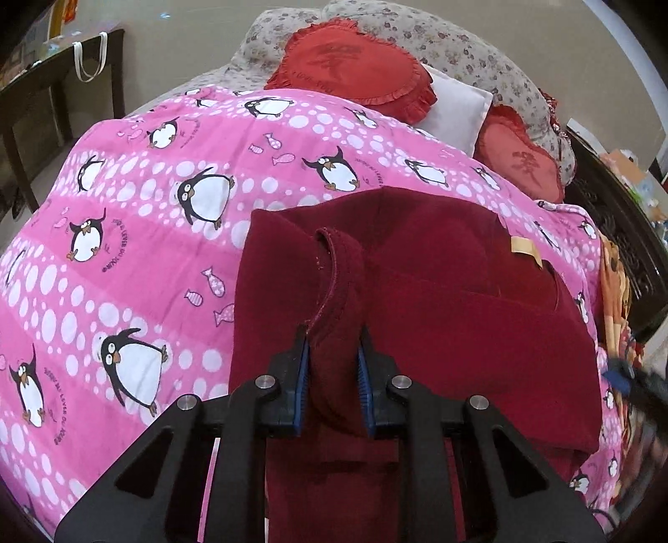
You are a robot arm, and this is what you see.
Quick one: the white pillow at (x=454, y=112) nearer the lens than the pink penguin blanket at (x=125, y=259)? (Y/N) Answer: N
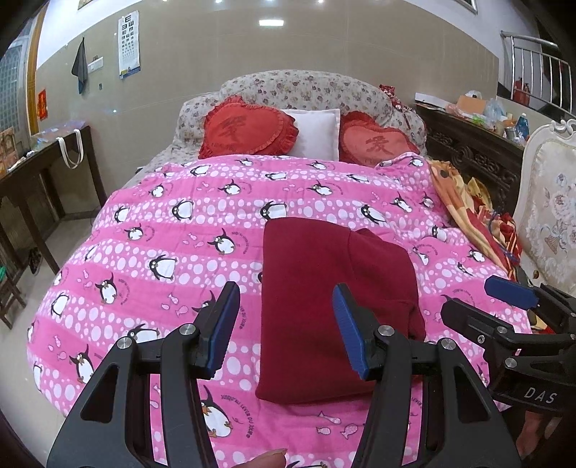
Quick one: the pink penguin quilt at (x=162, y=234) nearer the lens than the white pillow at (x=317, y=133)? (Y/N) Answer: Y
